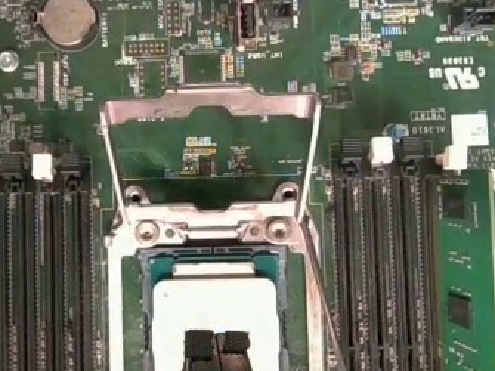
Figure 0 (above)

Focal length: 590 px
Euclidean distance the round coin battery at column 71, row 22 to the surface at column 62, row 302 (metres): 0.10
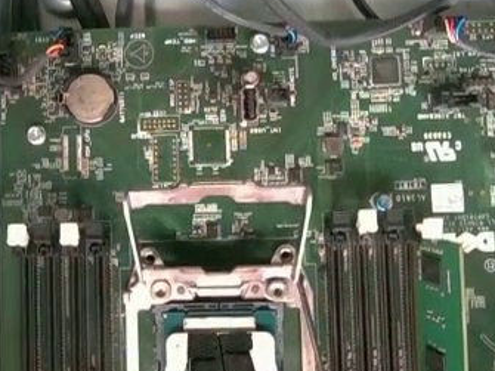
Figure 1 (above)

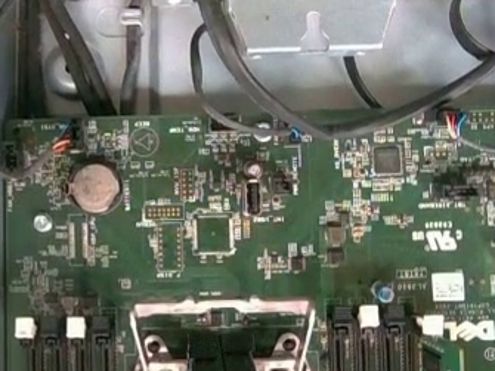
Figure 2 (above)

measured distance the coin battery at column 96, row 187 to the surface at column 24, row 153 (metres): 0.04
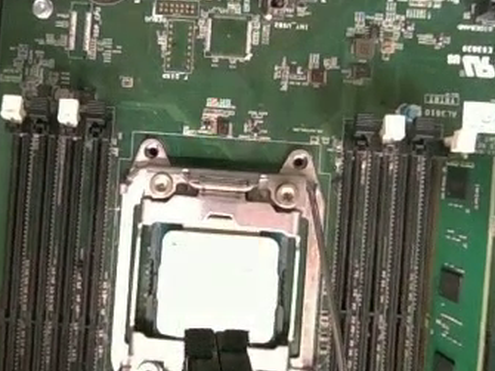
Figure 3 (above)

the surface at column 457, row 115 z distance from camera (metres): 0.23
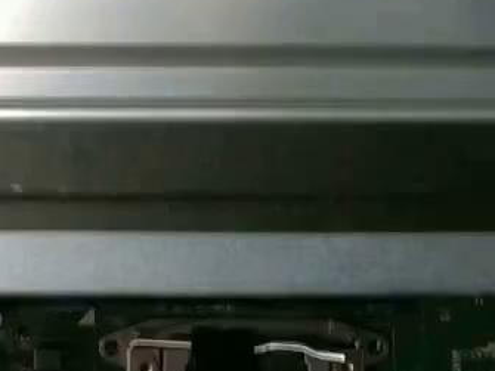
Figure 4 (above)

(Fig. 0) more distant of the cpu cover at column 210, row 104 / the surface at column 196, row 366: cpu cover at column 210, row 104
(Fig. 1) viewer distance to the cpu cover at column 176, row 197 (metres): 0.24
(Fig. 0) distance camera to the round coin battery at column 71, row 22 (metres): 0.20
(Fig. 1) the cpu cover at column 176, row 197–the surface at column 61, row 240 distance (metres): 0.05
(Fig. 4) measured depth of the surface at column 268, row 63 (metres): 0.24
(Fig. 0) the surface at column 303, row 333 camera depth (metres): 0.22
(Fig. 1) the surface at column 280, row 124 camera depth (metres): 0.24
